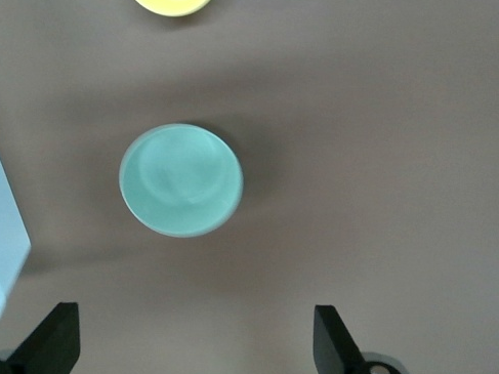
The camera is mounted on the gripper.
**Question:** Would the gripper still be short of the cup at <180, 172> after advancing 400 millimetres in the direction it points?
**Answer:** No

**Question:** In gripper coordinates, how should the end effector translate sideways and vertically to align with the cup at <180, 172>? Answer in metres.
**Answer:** The alignment correction needed for the cup at <180, 172> in the gripper's own frame is 0.038 metres left and 0.025 metres up.

